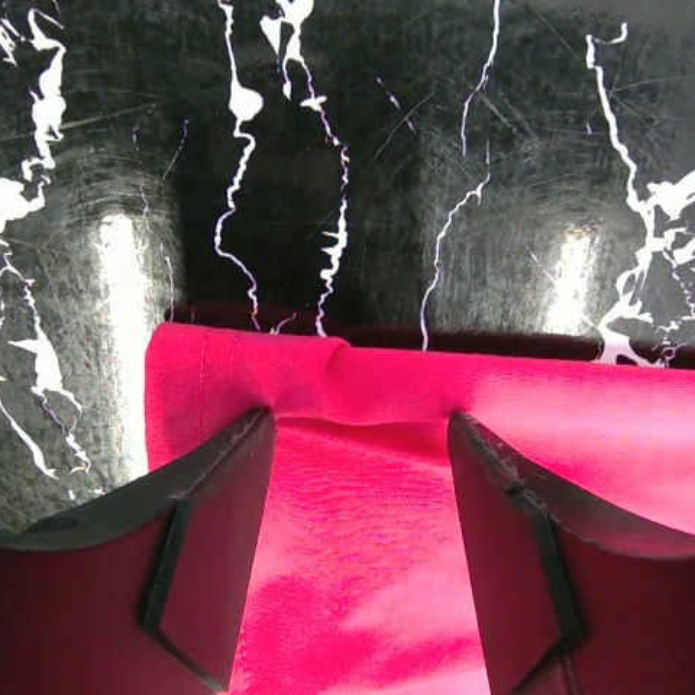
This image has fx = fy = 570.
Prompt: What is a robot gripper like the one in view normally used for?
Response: It is used to grasp, hold and move objects.

Prompt: How far would my fingertips travel in a straight line to get to the pink cloth at (592, 464)?
Response: about 7.2 cm

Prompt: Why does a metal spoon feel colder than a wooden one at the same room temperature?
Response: Metal conducts heat away from your hand faster than wood does.

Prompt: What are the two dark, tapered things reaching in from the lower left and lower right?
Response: Gripper fingers

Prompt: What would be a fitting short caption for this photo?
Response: Gripper over pink fabric on black marbled surface

